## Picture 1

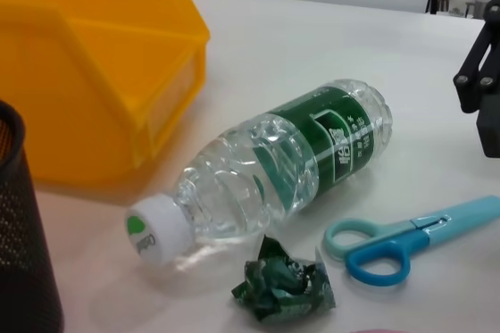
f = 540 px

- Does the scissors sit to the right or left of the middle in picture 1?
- Right.
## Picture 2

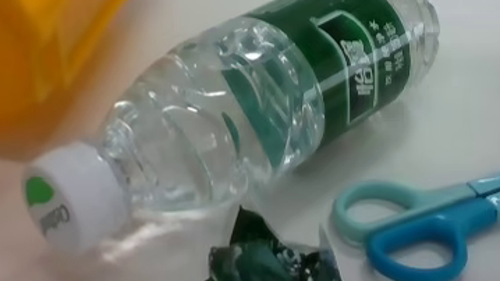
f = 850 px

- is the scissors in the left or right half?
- Right.
